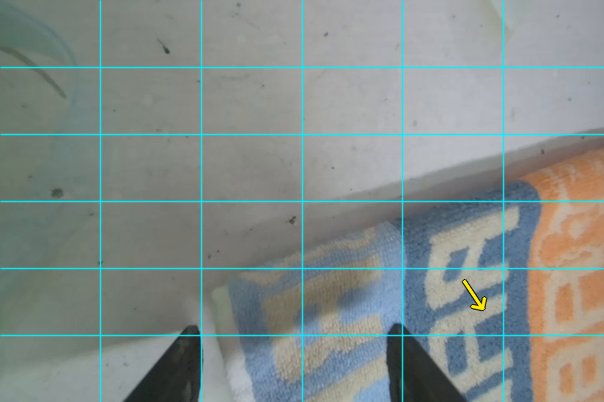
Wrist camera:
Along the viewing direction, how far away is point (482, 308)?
13.0 cm
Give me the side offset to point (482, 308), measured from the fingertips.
right: 8.1 cm
